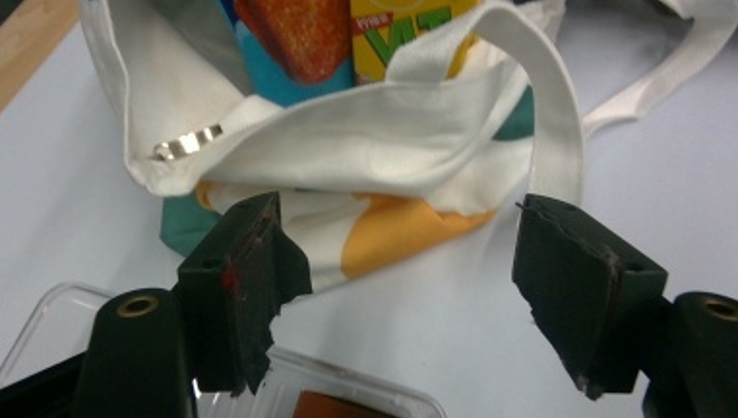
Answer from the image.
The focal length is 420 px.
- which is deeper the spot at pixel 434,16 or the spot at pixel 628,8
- The spot at pixel 628,8
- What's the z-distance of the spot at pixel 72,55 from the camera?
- ~30.8 centimetres
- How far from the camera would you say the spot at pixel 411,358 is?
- ~22.0 centimetres
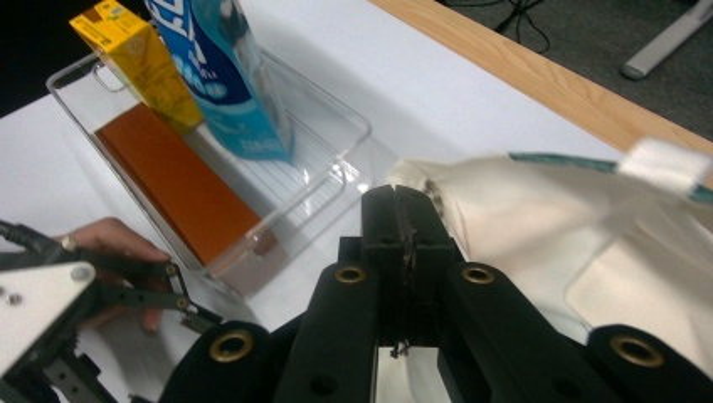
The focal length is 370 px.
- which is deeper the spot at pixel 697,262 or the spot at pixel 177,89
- The spot at pixel 177,89
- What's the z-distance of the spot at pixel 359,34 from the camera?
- ~43.0 centimetres
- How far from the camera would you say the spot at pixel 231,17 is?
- ~22.6 centimetres
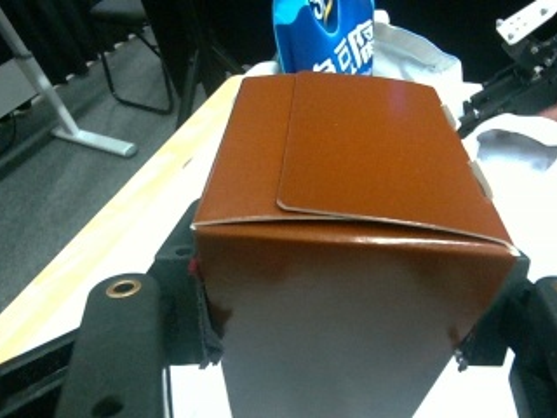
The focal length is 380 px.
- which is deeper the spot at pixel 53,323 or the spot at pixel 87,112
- The spot at pixel 87,112
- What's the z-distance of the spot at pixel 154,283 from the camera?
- ~7.4 centimetres
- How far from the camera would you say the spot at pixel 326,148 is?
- ~8.0 centimetres
